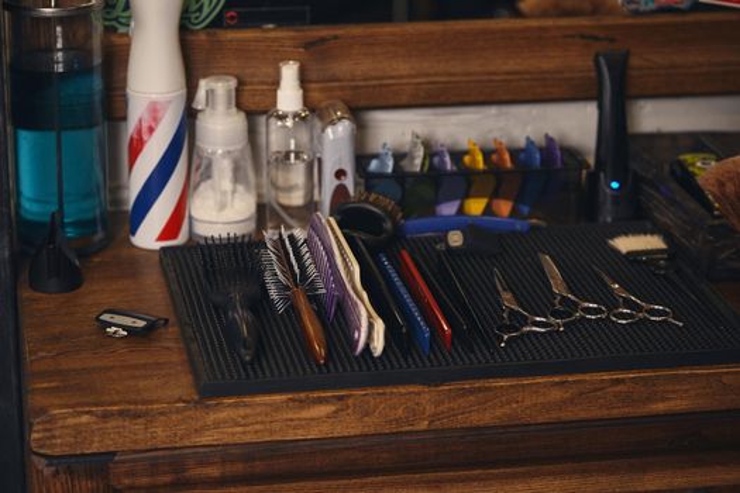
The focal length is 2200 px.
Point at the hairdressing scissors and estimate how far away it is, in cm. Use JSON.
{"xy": [636, 306], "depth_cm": 212.9}
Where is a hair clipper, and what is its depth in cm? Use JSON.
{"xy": [612, 145], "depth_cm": 235.2}
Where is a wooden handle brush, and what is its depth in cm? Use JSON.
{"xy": [295, 285], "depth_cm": 212.0}
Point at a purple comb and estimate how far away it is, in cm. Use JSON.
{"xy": [343, 288], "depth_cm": 207.4}
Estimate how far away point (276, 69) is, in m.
2.345
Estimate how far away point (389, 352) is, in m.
2.030
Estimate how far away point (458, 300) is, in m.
2.107
